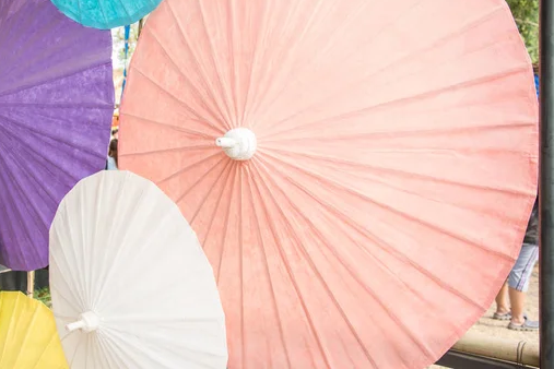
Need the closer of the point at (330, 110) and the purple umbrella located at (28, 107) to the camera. The point at (330, 110).
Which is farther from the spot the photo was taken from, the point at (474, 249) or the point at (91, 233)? The point at (91, 233).
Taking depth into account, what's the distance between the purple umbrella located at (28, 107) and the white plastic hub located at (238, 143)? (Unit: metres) About 0.66 m.
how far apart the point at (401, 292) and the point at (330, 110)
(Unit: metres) About 0.35 m.
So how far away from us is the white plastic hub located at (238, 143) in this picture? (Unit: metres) About 1.96 m.
